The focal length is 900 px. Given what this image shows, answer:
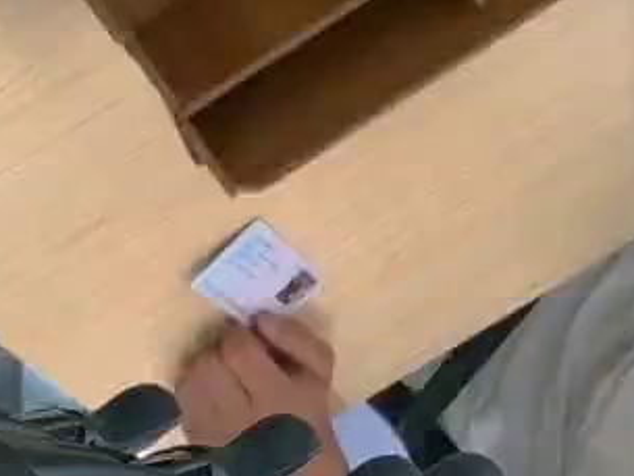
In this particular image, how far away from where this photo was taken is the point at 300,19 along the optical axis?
28.8 centimetres

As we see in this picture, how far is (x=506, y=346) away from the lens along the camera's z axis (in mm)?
870

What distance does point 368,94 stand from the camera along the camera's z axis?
0.982 ft

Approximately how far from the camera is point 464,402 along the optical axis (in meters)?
0.876

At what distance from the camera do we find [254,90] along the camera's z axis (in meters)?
0.319

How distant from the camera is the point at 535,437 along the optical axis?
2.651 feet

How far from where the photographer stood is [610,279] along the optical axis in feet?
2.782

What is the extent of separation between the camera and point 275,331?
554mm

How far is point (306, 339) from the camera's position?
564 millimetres
